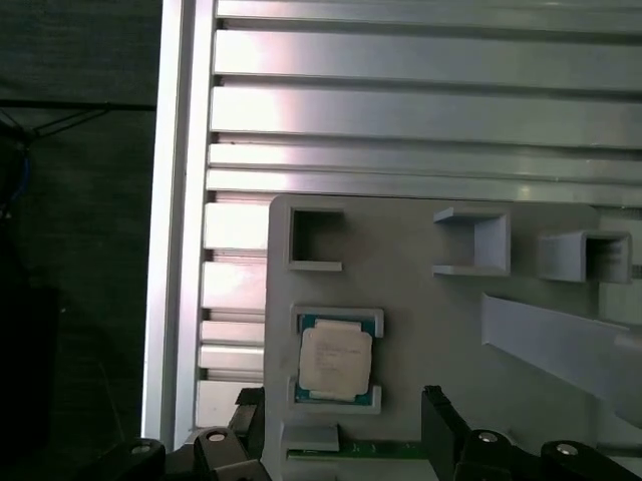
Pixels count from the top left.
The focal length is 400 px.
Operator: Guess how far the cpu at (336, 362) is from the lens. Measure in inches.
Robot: 9.6
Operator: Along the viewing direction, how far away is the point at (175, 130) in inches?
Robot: 10.6
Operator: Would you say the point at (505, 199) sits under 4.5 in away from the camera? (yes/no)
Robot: no
